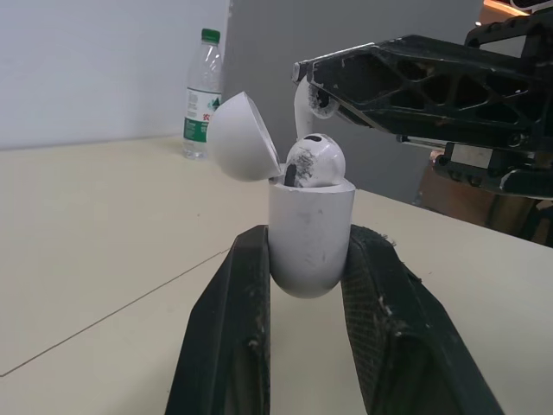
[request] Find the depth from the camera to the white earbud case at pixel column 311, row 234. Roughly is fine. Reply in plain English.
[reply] The distance between the camera and the white earbud case at pixel column 311, row 234 comes out to 8 cm.
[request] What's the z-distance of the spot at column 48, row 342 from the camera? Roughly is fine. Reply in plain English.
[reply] The estimated depth of the spot at column 48, row 342 from the camera is 21 cm.
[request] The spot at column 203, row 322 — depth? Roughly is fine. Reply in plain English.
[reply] The image puts the spot at column 203, row 322 at a depth of 6 cm.
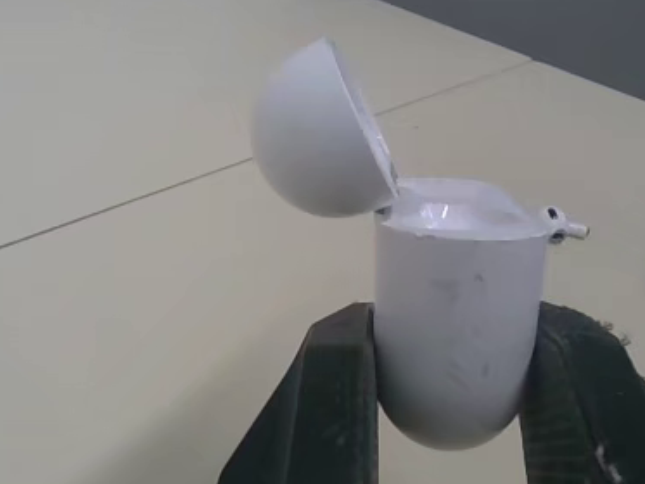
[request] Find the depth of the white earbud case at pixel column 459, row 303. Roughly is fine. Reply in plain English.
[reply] The distance between the camera and the white earbud case at pixel column 459, row 303 comes out to 7 cm.
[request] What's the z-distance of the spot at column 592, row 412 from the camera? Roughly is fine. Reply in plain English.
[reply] The estimated depth of the spot at column 592, row 412 from the camera is 6 cm.
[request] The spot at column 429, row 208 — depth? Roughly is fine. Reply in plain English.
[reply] The image puts the spot at column 429, row 208 at a depth of 8 cm.
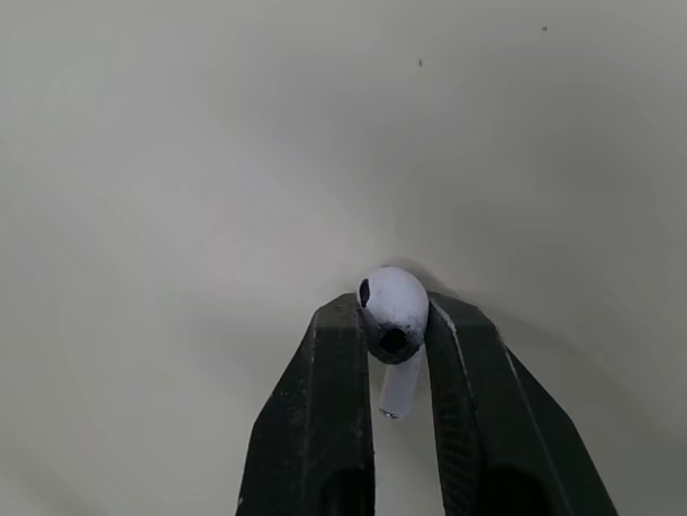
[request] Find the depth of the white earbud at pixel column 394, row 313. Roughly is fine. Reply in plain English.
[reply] The distance between the camera and the white earbud at pixel column 394, row 313 comes out to 9 cm.
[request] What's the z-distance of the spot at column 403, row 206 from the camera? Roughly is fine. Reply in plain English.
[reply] The estimated depth of the spot at column 403, row 206 from the camera is 10 cm.
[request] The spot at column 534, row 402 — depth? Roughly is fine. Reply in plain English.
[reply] The image puts the spot at column 534, row 402 at a depth of 7 cm.
